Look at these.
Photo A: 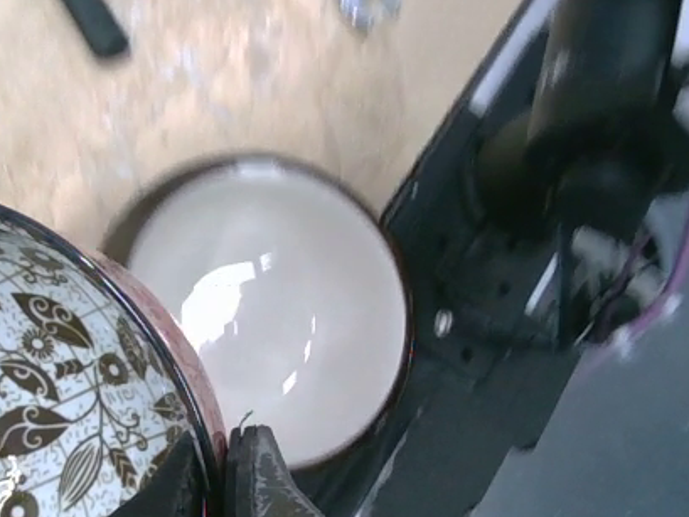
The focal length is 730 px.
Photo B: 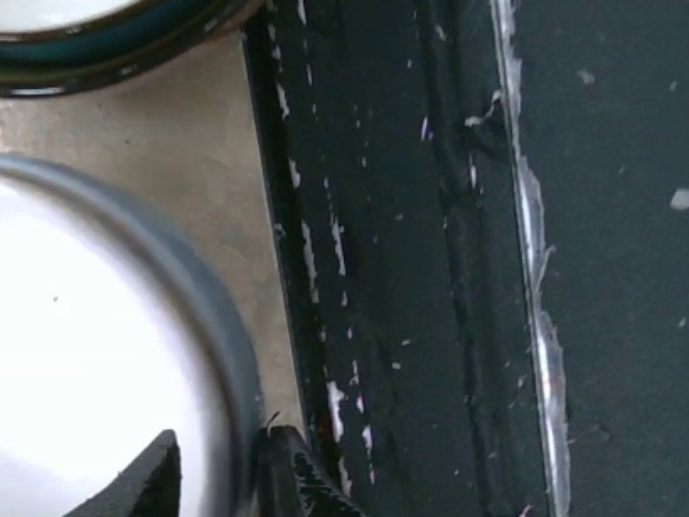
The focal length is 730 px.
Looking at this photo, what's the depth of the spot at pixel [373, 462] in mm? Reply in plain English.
The spot at pixel [373, 462] lies at roughly 213 mm from the camera.
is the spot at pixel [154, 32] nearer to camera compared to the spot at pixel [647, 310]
yes
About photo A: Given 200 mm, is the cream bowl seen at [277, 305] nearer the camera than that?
no
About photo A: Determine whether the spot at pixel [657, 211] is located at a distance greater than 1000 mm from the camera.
no
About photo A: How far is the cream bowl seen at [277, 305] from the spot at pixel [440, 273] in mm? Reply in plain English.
The real-world distance between the cream bowl seen at [277, 305] and the spot at pixel [440, 273] is approximately 105 mm.
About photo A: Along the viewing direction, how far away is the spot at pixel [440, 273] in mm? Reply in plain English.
The distance between the lens and the spot at pixel [440, 273] is 367 mm.
